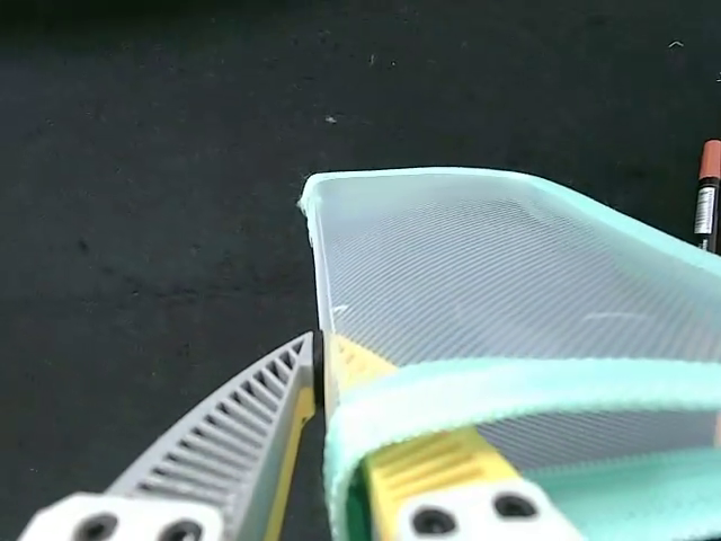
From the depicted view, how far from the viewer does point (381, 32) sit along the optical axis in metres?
0.360

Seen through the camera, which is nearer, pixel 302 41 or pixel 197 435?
pixel 197 435

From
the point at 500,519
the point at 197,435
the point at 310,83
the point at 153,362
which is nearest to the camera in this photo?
the point at 500,519

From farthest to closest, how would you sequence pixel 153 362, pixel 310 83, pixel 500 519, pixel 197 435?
pixel 310 83 > pixel 153 362 > pixel 197 435 > pixel 500 519

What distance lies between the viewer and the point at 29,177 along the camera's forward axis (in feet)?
1.127

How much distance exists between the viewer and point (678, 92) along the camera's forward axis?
0.317m

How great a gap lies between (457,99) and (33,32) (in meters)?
0.331

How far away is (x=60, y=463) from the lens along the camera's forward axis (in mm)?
267

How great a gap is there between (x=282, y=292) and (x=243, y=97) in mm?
146

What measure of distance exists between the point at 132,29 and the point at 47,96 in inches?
3.11

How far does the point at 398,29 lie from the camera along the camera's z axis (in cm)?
35.9

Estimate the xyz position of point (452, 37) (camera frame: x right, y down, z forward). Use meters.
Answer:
(0.071, -0.155, 0.352)

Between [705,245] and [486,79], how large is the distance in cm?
16.2

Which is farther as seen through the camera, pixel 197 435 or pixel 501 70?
pixel 501 70

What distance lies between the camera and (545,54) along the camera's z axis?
339 mm

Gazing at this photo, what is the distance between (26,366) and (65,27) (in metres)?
0.265

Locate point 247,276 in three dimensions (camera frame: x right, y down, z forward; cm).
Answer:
(-5.9, 0.7, 29.7)

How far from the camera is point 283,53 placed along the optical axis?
0.362 m

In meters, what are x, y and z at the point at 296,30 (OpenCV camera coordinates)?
(-0.037, -0.167, 0.369)

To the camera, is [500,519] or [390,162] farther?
[390,162]

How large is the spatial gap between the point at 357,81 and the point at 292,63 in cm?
5.0

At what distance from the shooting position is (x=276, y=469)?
9.5 centimetres

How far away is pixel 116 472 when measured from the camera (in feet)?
0.861
